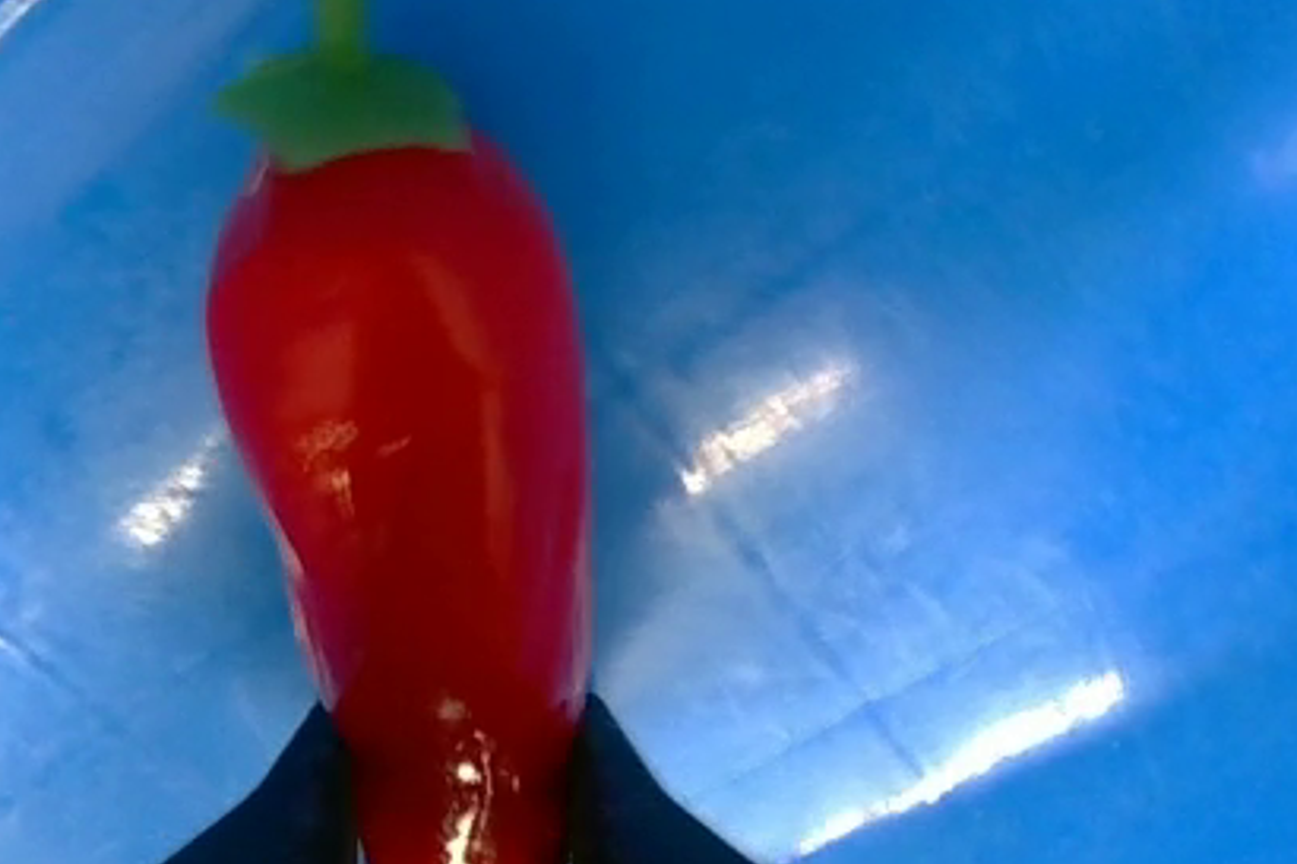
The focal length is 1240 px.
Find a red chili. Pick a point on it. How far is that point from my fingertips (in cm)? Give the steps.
Where the fingertips would meet: at (466, 717), depth ≈ 14.9 cm
Red chili: at (390, 314), depth ≈ 10.0 cm
Ahead = object depth - fingertip depth = 10.0 - 14.9 = -4.9 cm
Right of the fingertips ≈ -0.6 cm
Down from the fingertips ≈ -3.8 cm
Distance = √(ahead² + right² + down²) = √((-4.9)² + (-0.6)² + (-3.8)²) = 6.2 cm
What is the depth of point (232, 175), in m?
0.116
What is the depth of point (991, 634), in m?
0.148
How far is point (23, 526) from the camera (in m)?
0.137
